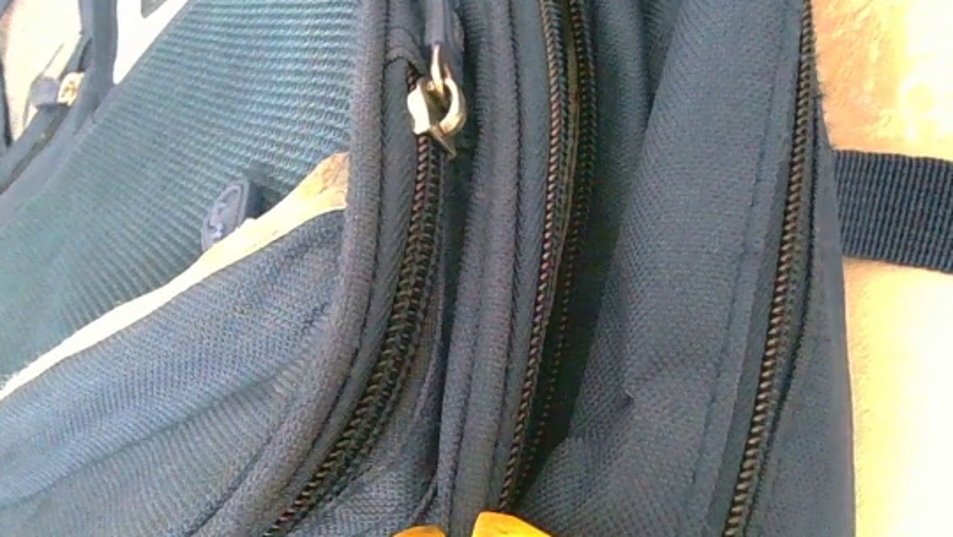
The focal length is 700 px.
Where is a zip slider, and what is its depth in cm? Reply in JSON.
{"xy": [438, 108], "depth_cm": 10.0}
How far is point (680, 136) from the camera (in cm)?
10.8
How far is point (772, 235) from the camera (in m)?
0.103
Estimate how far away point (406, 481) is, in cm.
10.0
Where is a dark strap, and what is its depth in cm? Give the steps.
Location: (952, 218)
Edge pixels: (926, 267), (941, 160)
Span in pixels = √((941 - 926)² + (267 - 160)²) = 108 px
Actual span ≈ 2.3 cm
Distance from the camera = focal length · actual span / span in pixels = 700 · 2.3 / 108 = 14.9 cm
